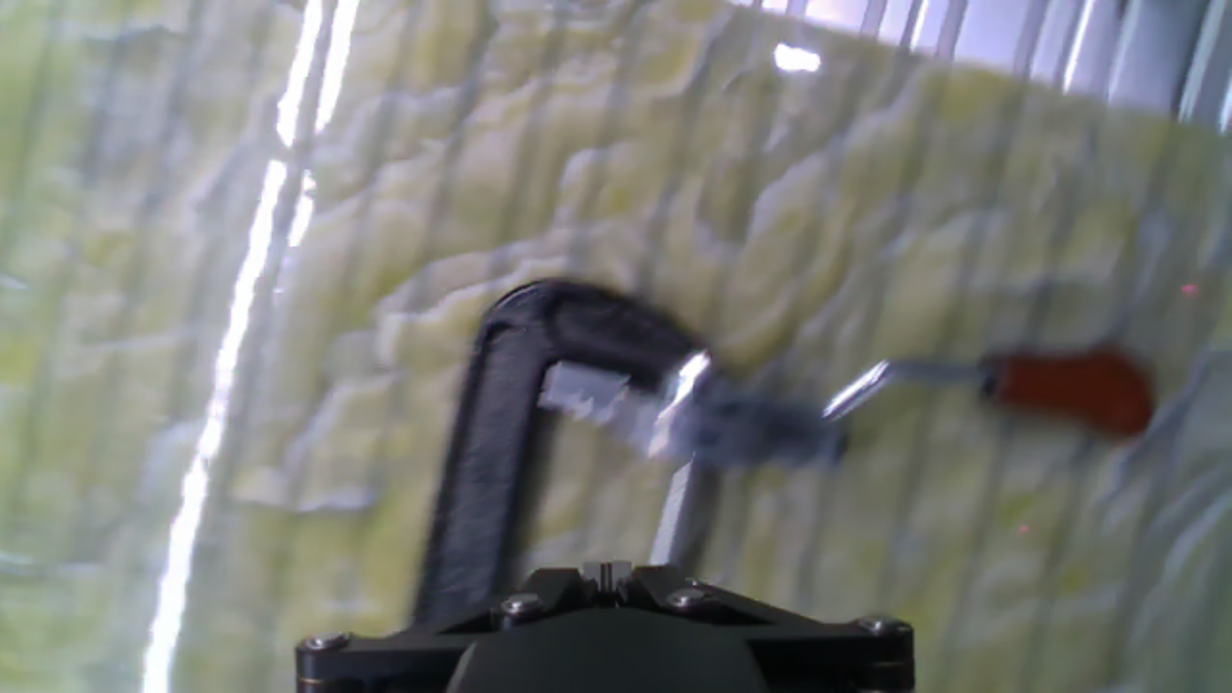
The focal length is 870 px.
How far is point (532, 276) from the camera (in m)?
0.46
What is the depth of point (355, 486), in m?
0.47
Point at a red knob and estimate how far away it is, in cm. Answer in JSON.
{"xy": [1088, 385], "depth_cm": 40.2}
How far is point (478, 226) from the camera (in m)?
0.47
